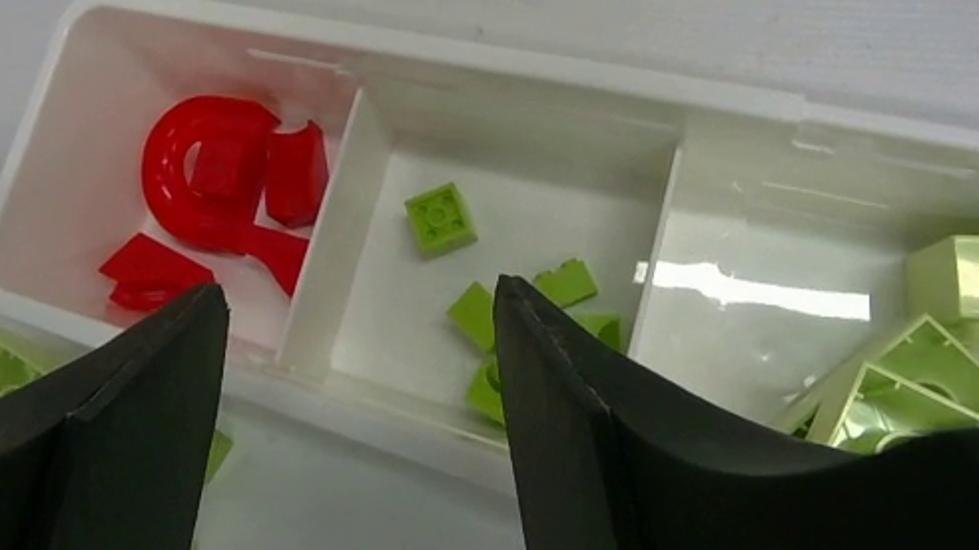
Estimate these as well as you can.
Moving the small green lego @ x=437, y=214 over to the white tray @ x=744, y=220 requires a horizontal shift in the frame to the right.
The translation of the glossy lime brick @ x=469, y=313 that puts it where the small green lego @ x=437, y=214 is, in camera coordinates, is 0.8 cm left, 2.7 cm up and 1.3 cm forward.
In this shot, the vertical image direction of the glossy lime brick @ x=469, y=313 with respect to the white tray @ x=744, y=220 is down.
